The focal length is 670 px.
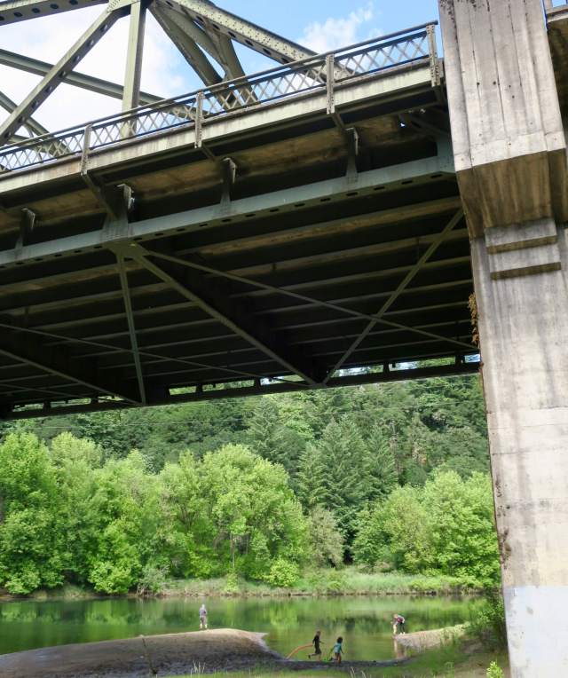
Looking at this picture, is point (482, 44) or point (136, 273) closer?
point (482, 44)

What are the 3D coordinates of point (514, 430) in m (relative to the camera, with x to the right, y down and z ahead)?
(3.00, 1.20, 8.73)

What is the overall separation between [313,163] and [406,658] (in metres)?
15.2

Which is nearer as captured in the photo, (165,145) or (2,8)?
(165,145)

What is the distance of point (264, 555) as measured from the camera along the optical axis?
56500mm

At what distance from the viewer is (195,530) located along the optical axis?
5875 centimetres

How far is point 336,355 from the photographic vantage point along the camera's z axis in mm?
22109

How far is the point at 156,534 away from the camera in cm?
5756

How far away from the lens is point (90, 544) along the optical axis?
55.6 meters

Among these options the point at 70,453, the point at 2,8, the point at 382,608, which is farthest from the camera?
the point at 70,453

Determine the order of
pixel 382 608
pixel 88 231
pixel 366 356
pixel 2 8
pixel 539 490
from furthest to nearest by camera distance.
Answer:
1. pixel 382 608
2. pixel 366 356
3. pixel 2 8
4. pixel 88 231
5. pixel 539 490

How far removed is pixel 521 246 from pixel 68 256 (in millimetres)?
9971

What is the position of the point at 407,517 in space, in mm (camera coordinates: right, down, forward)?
(11393, 16456, 61594)

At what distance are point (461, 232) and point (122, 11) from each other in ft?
32.1

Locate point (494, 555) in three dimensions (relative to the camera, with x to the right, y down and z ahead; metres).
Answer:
(17.16, 17.60, 54.50)

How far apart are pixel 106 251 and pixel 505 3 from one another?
366 inches

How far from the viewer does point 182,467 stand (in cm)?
6062

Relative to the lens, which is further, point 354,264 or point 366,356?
point 366,356

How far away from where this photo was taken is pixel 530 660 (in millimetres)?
8094

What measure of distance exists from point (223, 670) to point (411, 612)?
24307mm

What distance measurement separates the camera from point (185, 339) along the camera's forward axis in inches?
782

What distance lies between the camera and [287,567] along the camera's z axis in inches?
2211

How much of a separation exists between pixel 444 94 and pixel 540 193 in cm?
230
